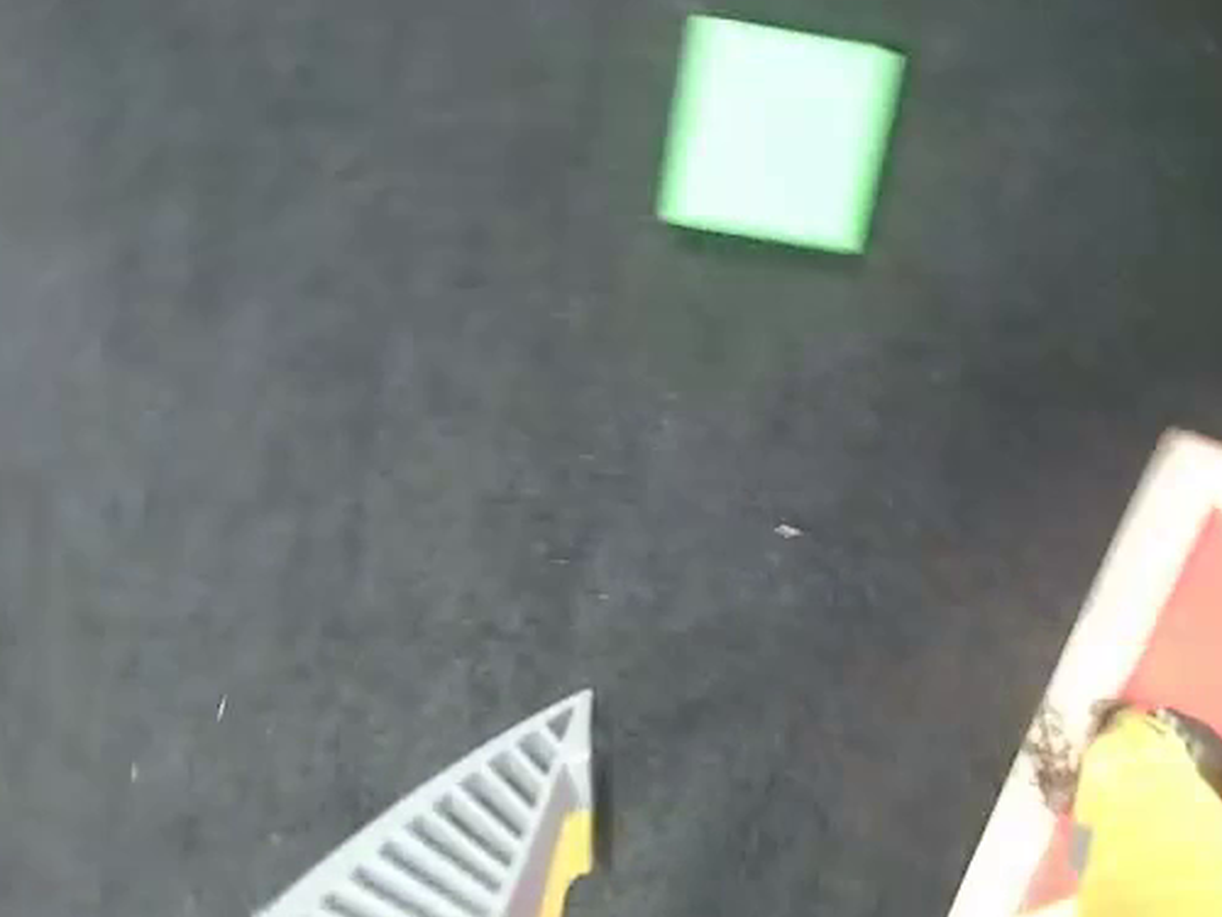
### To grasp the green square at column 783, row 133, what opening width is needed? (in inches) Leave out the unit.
1.5

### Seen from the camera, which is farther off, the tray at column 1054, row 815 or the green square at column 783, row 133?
tray

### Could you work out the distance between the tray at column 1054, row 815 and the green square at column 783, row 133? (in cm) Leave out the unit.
14.7

